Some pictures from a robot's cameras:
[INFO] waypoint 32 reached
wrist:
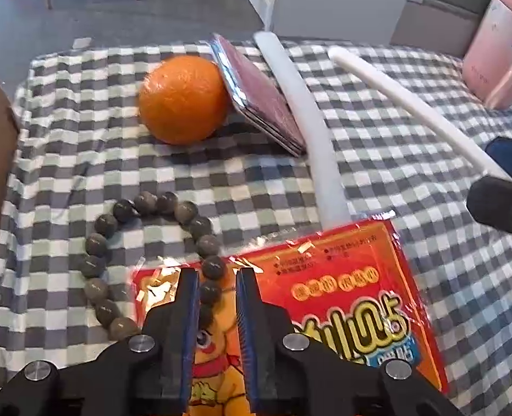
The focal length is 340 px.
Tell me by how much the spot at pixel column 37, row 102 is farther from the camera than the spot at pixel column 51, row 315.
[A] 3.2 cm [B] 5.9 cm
[B]

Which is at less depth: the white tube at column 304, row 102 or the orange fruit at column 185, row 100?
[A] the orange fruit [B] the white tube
[A]

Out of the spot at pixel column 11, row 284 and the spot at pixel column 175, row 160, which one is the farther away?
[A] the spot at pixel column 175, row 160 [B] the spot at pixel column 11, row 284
[A]

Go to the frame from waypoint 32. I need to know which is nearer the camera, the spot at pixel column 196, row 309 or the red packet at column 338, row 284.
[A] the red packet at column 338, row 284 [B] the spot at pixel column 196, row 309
[B]

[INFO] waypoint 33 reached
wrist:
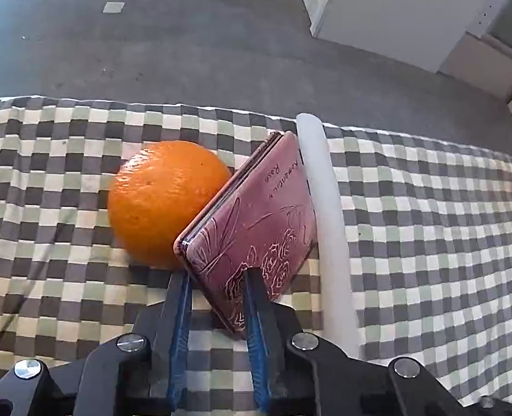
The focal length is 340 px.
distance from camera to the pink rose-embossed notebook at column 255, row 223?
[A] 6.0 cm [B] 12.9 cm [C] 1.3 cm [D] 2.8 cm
[B]

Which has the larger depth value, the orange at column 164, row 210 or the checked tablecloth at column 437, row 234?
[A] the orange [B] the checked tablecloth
[B]

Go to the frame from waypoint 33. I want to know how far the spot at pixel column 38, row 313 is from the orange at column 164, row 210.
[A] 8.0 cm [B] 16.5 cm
[A]

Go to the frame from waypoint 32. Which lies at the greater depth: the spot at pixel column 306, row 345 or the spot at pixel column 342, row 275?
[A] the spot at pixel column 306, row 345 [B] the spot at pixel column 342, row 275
[B]

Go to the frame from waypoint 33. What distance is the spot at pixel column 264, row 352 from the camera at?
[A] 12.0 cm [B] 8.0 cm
[B]

